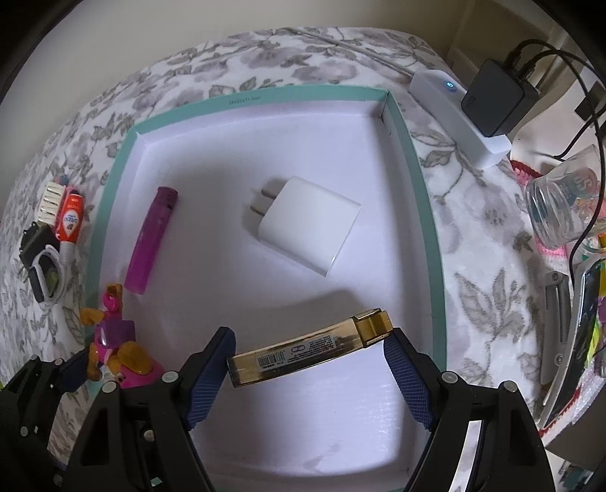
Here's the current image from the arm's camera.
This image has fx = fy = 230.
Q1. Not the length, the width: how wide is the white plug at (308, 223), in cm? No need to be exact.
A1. 4 cm

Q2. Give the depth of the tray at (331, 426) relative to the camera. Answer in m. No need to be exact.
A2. 0.12 m

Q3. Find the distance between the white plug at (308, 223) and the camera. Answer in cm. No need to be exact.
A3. 12 cm

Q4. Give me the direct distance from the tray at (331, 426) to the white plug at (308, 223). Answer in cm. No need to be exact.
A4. 12 cm

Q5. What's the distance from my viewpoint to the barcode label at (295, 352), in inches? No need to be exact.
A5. 4 in

